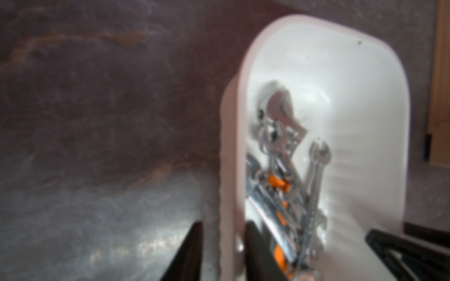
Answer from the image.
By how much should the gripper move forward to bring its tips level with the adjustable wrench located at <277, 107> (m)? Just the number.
0.087
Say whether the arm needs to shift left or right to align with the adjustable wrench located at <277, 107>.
right
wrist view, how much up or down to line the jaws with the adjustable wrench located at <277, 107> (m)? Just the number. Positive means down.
-0.045
